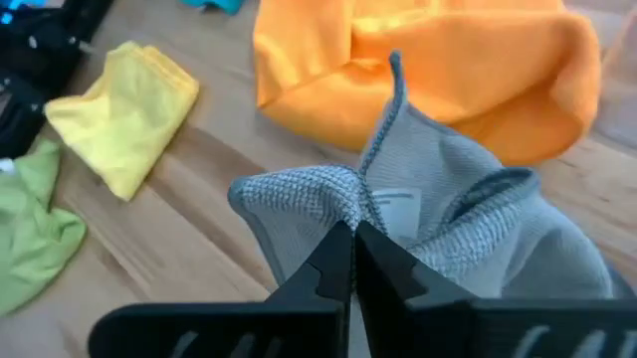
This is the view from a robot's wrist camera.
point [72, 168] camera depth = 42.0 centimeters
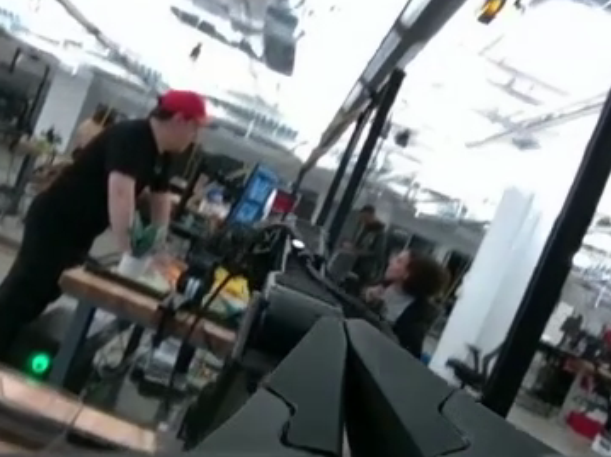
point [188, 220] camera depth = 340.0 centimeters
